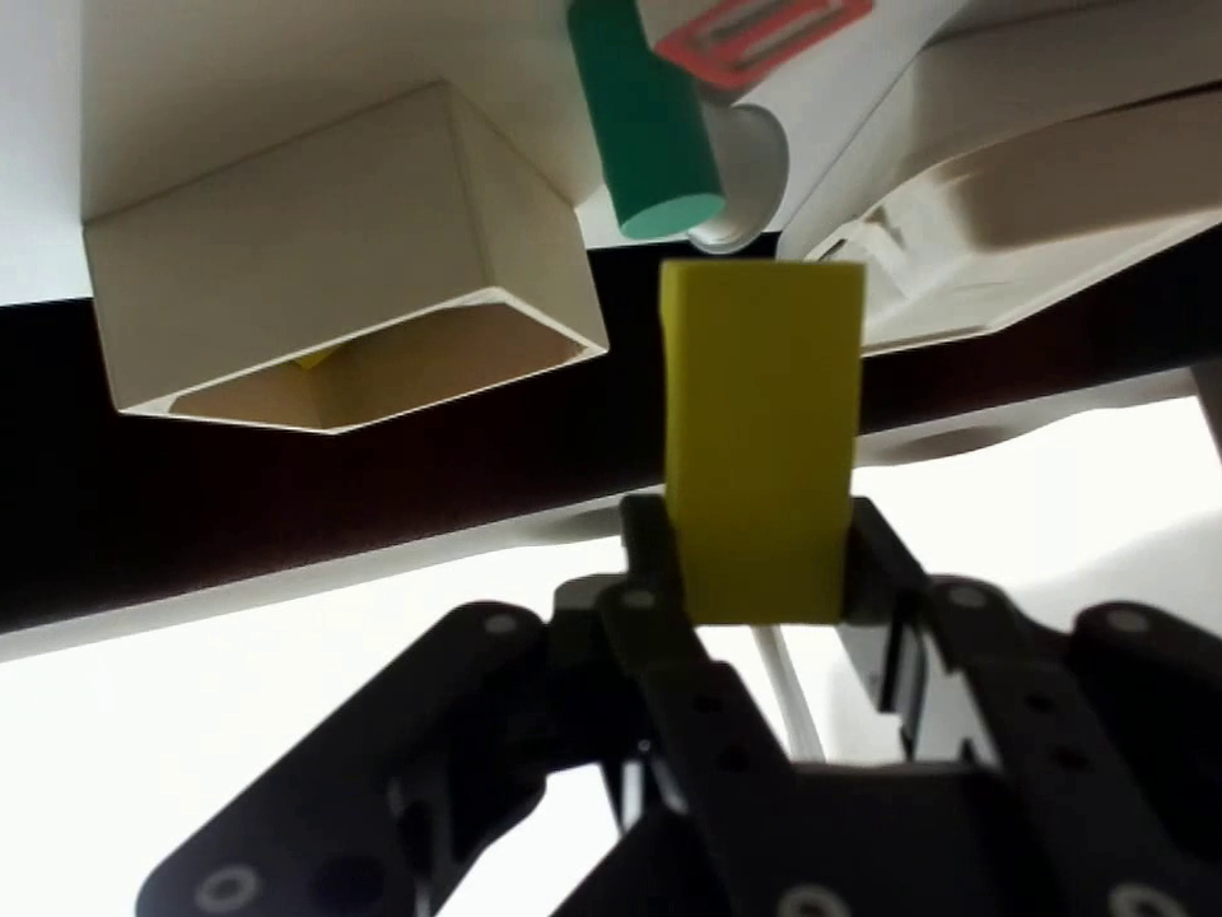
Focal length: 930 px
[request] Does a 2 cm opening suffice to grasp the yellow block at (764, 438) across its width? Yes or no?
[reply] no
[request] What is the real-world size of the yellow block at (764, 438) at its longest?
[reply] 6.0 cm
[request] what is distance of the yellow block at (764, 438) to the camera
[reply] 14.8 cm
